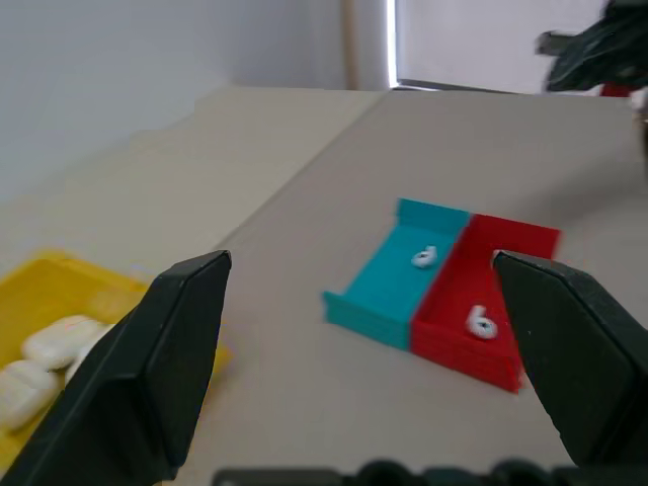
> Which one is more distant from the lens: the surface at x=491, y=386 or the surface at x=204, y=359?
the surface at x=491, y=386
> Straight-line distance, the surface at x=329, y=306 to the surface at x=144, y=311 (cm)? A rough figure will do.
24 cm
> Camera-wise, the surface at x=388, y=346 or the surface at x=396, y=241, which is closer?
the surface at x=388, y=346
> The surface at x=438, y=360 or the surface at x=144, y=311: which one is nearer the camera?
the surface at x=144, y=311
> How far away does the surface at x=329, y=306 sit from the point where this was shot (cm)? A rough figure will do.
30 cm
> Determine the distance from the surface at x=491, y=386 to the surface at x=438, y=360. (in cm) A rough figure will do.
4 cm
> I need the actual distance from the surface at x=204, y=359 to the surface at x=396, y=241, not the on-screen one. (in cm) A rough figure will do.
32 cm
